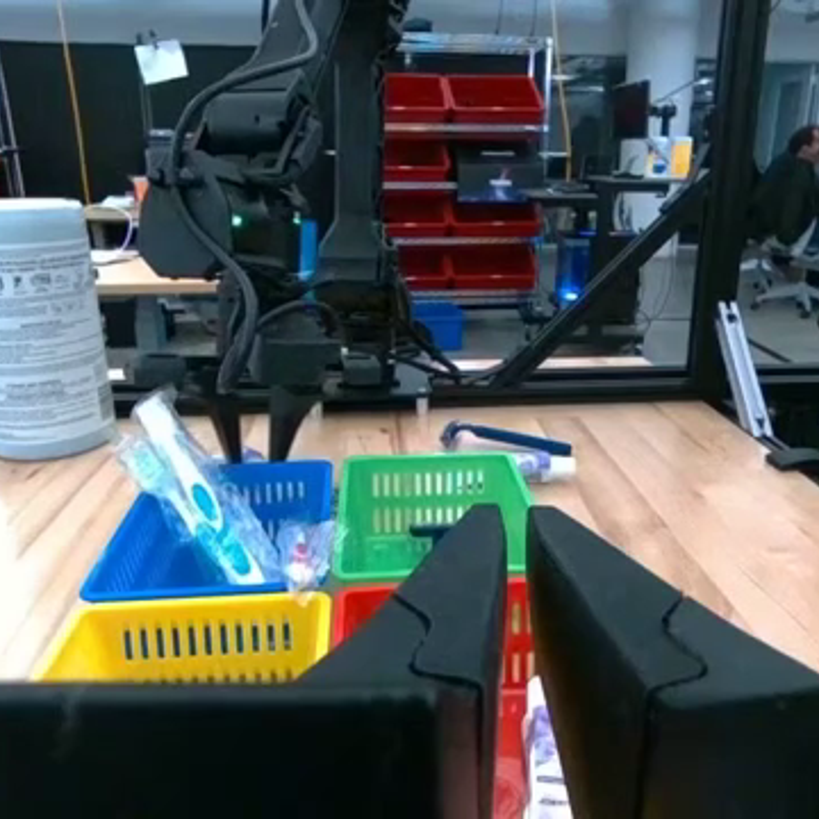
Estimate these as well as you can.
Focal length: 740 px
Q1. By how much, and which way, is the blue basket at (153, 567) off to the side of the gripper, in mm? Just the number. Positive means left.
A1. +170

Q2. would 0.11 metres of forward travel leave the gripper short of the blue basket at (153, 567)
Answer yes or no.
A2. Yes

